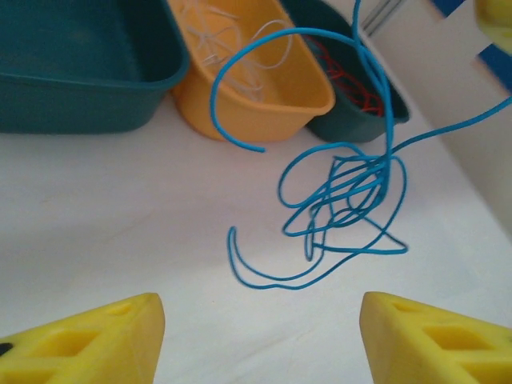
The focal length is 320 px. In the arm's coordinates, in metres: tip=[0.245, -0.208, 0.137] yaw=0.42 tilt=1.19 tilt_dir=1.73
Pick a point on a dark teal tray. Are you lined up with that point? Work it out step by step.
Dark teal tray: pixel (90, 66)
Where the gripper would land if lowered vertically: (146, 368)
Gap right in the picture ≈ -0.098 m
Gap up in the picture ≈ 0.216 m
Picture right, in the arm's axes = (cos(yaw), sin(yaw)) = (cos(0.42), sin(0.42)) = (0.913, 0.408)
Picture up, in the arm's axes = (-sin(yaw), cos(yaw)) = (-0.408, 0.913)
Move = gap right * picture right + gap up * picture up = -0.098 * (0.913, 0.408) + 0.216 * (-0.408, 0.913) = (-0.178, 0.157) m
Target = tip + move = (0.245, -0.208) + (-0.178, 0.157) = (0.067, -0.051) m
Length of the move = sqrt((-0.178)^2 + 0.157^2) = 0.237 m
Lined up (within 0.02 m)? 0.237 >= 0.02, so no
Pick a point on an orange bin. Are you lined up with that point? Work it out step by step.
Orange bin: pixel (298, 94)
Where the gripper would land if lowered vertically: (146, 368)
Gap right in the picture ≈ 0.104 m
Gap up in the picture ≈ 0.283 m
Picture right, in the arm's axes = (cos(yaw), sin(yaw)) = (cos(0.42), sin(0.42)) = (0.913, 0.408)
Picture up, in the arm's axes = (-sin(yaw), cos(yaw)) = (-0.408, 0.913)
Move = gap right * picture right + gap up * picture up = 0.104 * (0.913, 0.408) + 0.283 * (-0.408, 0.913) = (-0.021, 0.301) m
Target = tip + move = (0.245, -0.208) + (-0.021, 0.301) = (0.224, 0.093) m
Length of the move = sqrt((-0.021)^2 + 0.301^2) = 0.302 m
Lined up (within 0.02 m)? 0.302 >= 0.02, so no
